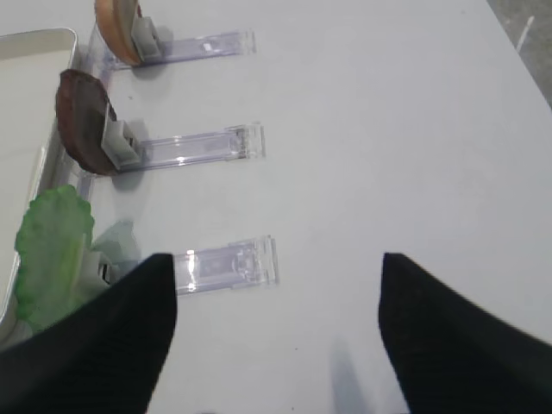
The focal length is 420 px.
Q1. the camera and the point at [49, 199] less than 38 centimeters apart?
A1. Yes.

Q2. What is the distance between the camera and the point at [443, 19] (centimeters)?
A2. 47.7

Q3. Between the point at [164, 318] and the point at [216, 266], which is at greater depth?
A3. point at [216, 266]

Q4. Would you say the point at [292, 155] lies more than 30 centimeters from where the camera is?
A4. Yes.

Q5. Give the depth of the point at [284, 242] relative to the camera. Use centimeters.
A5. 35.0

Q6. If you measured straight from the point at [216, 266] to the point at [247, 270] with a ruler, what would you get (centimeters)?
A6. 2.7

Q7. Measure the point at [49, 199] to the point at [164, 318], straight line. Use centimeters.
A7. 21.5

Q8. What distance separates the point at [284, 242] from the point at [292, 155] (centimeters)?
A8. 9.0

